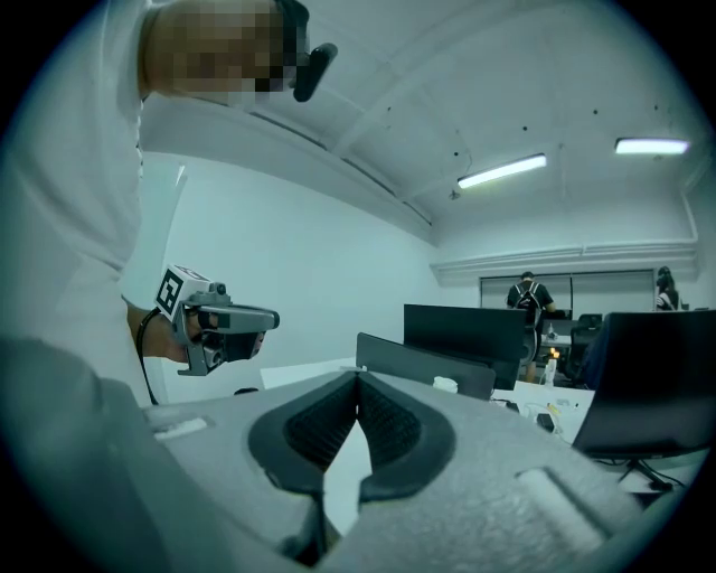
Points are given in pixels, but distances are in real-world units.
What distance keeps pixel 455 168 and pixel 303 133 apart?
242.9cm

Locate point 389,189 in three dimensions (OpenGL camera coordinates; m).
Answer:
(0.587, 1.860, -2.939)

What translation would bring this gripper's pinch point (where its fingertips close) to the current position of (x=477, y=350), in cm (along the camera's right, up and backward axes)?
(56.3, -24.7, -56.9)

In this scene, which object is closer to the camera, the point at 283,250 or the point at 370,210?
the point at 283,250

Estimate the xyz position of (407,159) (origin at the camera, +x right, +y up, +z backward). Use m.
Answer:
(0.795, 2.087, -2.322)

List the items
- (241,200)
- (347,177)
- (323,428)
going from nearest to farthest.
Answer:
1. (323,428)
2. (241,200)
3. (347,177)

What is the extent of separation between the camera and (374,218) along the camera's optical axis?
254.2 cm

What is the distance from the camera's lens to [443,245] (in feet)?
11.65

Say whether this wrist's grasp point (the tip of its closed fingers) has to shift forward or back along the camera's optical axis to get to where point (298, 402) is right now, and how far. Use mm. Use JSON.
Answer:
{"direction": "back", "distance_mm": 43}

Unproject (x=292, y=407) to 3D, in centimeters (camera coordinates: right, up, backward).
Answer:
(-2.7, -4.9, -5.8)

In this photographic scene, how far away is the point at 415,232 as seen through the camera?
10.896 feet

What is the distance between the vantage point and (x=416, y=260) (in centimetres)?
314.9

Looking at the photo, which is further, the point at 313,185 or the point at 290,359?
the point at 313,185

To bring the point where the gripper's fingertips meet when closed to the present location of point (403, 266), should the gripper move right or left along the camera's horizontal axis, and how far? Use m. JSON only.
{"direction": "right", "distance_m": 0.769}

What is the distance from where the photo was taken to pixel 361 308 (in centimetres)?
223.0

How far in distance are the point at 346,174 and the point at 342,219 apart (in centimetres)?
87.7

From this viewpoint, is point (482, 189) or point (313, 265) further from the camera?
point (482, 189)

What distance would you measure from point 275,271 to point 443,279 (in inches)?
134.51

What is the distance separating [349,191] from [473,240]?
2.60m

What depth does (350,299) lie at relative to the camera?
212.7cm

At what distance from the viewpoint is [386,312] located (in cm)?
250.8

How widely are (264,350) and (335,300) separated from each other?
0.94 m

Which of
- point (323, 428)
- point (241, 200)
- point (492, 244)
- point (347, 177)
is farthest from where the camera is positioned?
point (492, 244)

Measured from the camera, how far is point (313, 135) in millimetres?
1970

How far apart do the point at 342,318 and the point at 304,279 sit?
661mm

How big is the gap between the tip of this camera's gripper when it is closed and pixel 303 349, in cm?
182.1

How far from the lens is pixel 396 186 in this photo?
300.4cm
